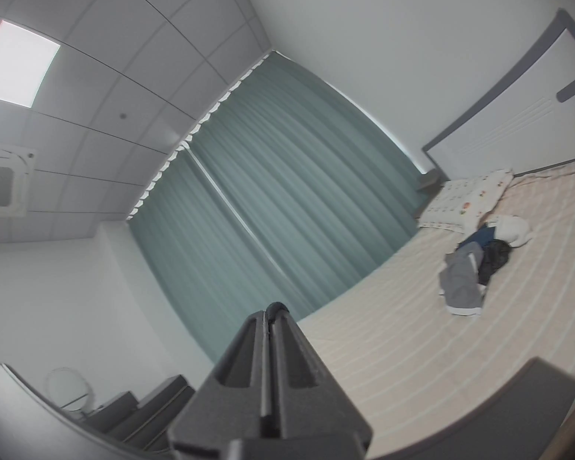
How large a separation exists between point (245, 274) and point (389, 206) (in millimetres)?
1647

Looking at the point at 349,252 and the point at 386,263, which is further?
the point at 349,252

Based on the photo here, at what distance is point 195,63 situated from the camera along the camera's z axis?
4.509 feet

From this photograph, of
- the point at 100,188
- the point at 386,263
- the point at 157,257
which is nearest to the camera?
the point at 386,263

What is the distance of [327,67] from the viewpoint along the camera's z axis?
1452 mm

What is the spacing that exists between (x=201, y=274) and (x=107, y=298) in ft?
4.541

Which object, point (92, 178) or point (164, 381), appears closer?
point (92, 178)

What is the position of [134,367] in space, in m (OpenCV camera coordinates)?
(-1.712, 1.665, 1.552)

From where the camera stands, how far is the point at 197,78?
155.5cm

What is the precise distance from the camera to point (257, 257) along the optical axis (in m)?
2.037

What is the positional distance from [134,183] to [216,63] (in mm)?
1883

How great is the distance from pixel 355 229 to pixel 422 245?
28.44 inches

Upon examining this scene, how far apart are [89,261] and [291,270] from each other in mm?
2802

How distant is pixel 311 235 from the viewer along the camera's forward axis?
190.7 cm

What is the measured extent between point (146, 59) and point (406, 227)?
284.0 cm

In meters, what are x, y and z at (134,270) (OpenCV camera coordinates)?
(-2.125, 0.607, 2.169)

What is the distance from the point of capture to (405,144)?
153.2 cm

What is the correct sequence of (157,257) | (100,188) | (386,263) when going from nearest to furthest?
(386,263), (100,188), (157,257)

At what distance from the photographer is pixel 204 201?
213.2cm

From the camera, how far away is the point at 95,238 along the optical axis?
6.865 feet

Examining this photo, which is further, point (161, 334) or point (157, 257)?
point (157, 257)

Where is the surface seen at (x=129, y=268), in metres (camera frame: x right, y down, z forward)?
(-2.153, 0.581, 2.116)

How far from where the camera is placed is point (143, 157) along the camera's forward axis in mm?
1876
